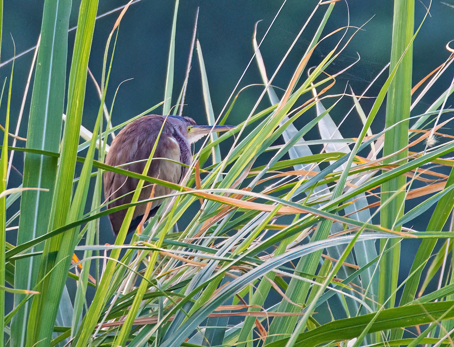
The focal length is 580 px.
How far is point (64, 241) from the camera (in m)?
0.434
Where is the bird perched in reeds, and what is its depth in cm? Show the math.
Pixel: (138, 155)
Endpoints: (109, 218), (188, 117)
Size in the image = sqrt((188 - 109)^2 + (218 - 117)^2) = 128 px
True size: about 16.8 cm
Distance = focal length * true size / size in the image = 580 * 16.8 / 128 = 76.1 cm
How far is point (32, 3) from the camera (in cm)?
93.3
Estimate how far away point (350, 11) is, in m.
0.919
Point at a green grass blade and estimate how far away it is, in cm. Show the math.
Pixel: (208, 103)
Endpoints: (198, 40), (218, 161)
Size in the image = sqrt((218 - 198)^2 + (161 - 40)^2) = 123 px
True size: about 14.0 cm
Distance = focal length * true size / size in the image = 580 * 14.0 / 123 = 66.0 cm
